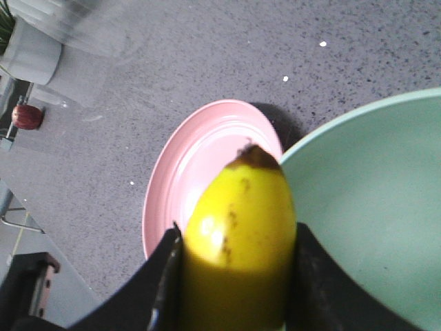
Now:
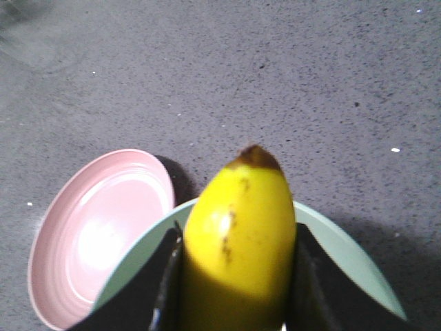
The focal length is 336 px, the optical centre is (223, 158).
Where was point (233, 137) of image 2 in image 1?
[341, 53]
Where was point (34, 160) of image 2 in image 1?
[127, 140]
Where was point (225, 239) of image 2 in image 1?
moved
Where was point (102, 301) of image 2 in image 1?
hidden
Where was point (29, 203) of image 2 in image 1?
[131, 182]
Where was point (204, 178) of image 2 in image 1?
[312, 113]
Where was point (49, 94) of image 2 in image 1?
[125, 73]
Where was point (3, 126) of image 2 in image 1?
[93, 116]
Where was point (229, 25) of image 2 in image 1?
out of view
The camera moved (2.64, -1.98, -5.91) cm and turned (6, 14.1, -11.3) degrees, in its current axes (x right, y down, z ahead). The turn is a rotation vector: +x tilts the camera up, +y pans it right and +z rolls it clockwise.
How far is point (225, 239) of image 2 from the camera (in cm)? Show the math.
In image 1: it moved, so can't triangulate
Estimated depth ≈ 8.7 cm
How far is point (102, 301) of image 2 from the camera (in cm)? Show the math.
In image 1: hidden, so can't triangulate
Estimated depth ≈ 24.0 cm
